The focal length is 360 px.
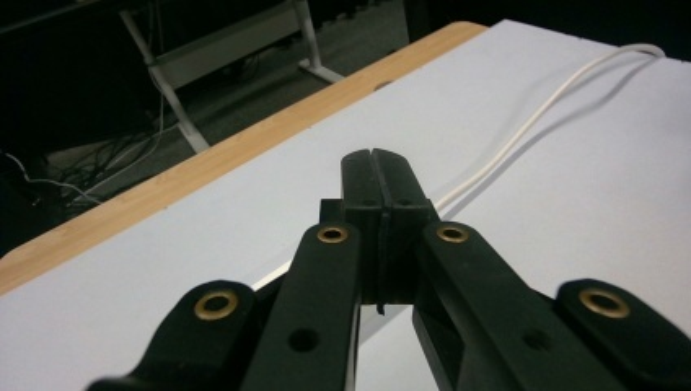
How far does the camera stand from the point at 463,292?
60 millimetres

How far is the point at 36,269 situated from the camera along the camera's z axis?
411 millimetres

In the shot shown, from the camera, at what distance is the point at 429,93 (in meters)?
0.490

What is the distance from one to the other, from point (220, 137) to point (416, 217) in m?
1.867

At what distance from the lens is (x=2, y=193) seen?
1.187 metres

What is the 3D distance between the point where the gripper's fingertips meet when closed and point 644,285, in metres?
0.268

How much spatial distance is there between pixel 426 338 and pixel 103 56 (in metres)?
1.944

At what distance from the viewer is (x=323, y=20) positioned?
2.533 m

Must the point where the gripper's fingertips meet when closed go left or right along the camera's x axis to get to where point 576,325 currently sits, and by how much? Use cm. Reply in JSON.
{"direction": "right", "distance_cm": 2.8}

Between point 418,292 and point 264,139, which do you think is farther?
point 264,139

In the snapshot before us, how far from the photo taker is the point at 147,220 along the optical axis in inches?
16.00

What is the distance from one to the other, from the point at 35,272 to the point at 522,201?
541mm

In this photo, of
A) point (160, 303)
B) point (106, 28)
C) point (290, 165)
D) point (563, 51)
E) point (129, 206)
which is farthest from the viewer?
point (106, 28)

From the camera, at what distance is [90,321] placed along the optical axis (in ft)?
1.060

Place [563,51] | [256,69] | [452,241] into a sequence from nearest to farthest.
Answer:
[452,241] < [563,51] < [256,69]

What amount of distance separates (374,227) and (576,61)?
1.782 ft

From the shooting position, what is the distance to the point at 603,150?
362 millimetres

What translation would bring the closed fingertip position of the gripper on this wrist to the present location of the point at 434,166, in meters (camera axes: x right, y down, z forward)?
(0.087, -0.034, 0.277)

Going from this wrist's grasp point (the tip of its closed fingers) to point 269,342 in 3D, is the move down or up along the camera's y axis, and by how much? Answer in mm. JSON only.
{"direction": "down", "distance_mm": 19}

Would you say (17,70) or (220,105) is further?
(220,105)

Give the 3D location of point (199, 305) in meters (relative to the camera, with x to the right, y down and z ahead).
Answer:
(-0.025, 0.019, 0.061)

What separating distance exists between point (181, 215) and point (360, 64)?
6.099 feet

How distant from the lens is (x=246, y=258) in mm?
345

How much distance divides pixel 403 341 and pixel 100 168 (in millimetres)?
2013

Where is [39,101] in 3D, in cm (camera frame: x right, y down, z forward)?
(-141.0, -43.4, 161.8)

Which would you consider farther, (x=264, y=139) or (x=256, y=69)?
(x=256, y=69)

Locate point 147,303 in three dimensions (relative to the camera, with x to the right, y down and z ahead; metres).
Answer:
(-0.184, 0.100, 0.327)
